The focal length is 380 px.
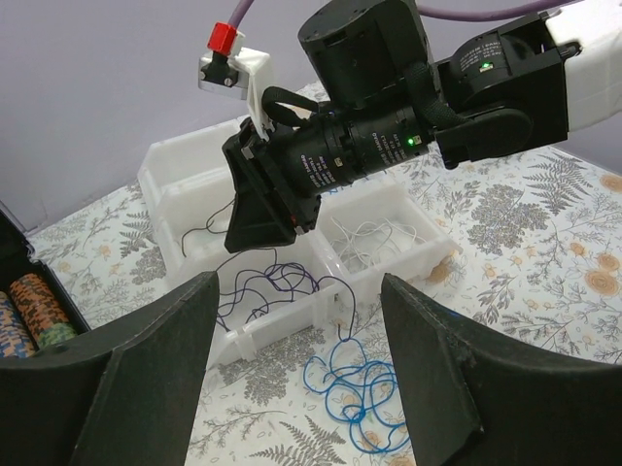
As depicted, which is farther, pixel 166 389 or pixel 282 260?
pixel 282 260

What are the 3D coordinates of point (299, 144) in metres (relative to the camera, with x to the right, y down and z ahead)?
(-0.003, -0.069, 0.286)

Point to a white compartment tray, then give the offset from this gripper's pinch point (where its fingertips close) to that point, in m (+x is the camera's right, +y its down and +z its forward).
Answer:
(174, 166), offset (-0.210, -0.133, 0.474)

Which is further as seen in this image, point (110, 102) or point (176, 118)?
point (176, 118)

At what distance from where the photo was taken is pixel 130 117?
61.6 cm

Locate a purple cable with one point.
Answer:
(263, 285)

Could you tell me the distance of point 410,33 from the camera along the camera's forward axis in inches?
8.61

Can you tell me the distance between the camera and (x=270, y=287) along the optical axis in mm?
501

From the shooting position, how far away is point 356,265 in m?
0.52

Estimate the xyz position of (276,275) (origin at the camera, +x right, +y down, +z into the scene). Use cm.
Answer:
(-3.6, 5.2, 51.0)

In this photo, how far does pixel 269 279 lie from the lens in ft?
1.65

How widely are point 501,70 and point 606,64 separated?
53 mm

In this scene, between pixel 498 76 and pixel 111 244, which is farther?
pixel 111 244

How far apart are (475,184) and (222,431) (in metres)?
0.52

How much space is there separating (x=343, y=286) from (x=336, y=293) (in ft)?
0.04

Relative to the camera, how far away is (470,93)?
0.23 metres

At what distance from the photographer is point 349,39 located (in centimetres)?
21.8

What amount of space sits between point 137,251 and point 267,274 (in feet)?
0.67

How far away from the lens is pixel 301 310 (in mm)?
408
